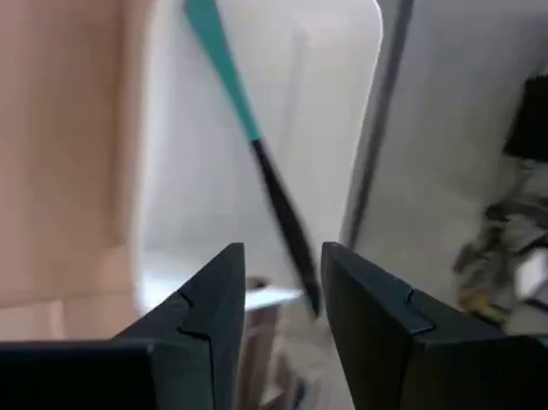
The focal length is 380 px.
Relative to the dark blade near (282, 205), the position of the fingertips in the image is lower.
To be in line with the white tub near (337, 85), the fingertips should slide 4 cm right.
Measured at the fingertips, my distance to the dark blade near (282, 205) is 15 cm.
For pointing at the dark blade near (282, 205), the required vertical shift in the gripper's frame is down.
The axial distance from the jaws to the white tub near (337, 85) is 17 cm.
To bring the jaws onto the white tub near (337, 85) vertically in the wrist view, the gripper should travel 4 cm up.
